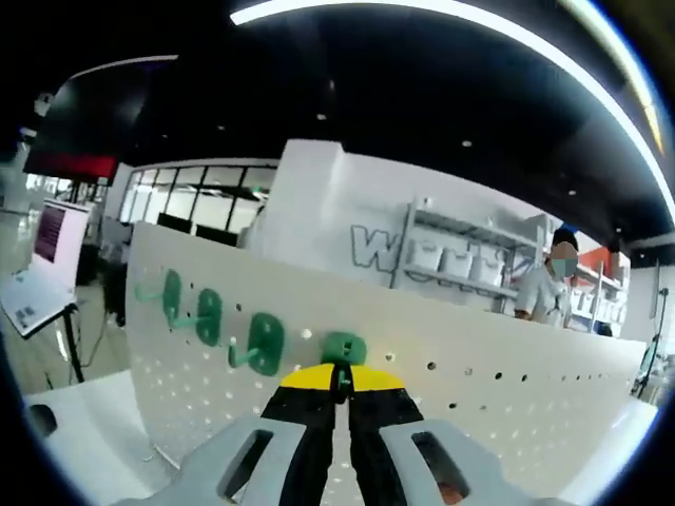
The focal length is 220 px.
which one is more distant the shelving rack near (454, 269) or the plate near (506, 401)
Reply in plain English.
Comparing the shelving rack near (454, 269) with the plate near (506, 401), the object at greater depth is the shelving rack.
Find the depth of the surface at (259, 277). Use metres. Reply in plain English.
The depth of the surface at (259, 277) is 0.13 meters.
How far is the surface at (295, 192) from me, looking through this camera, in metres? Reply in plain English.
The camera sees the surface at (295, 192) at a depth of 2.53 meters.
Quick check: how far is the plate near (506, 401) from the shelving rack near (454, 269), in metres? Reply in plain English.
The real-world distance between the plate near (506, 401) and the shelving rack near (454, 269) is approximately 1.98 meters.
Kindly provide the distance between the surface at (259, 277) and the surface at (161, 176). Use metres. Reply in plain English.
The estimated distance from the surface at (161, 176) to the surface at (259, 277) is 5.57 meters.
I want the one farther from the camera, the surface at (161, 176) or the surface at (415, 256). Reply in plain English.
Of the surface at (161, 176) and the surface at (415, 256), the camera is farther from the surface at (161, 176).
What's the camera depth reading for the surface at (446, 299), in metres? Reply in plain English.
The z-distance from the camera to the surface at (446, 299) is 2.39 meters.
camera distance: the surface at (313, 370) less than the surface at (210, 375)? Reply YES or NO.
YES
